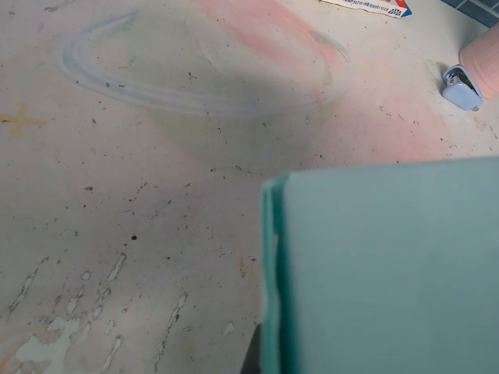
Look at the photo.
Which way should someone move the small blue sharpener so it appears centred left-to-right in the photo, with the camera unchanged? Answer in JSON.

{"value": "left"}

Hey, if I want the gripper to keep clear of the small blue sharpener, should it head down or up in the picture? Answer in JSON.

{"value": "down"}

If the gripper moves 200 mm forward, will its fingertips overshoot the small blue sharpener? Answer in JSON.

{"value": false}

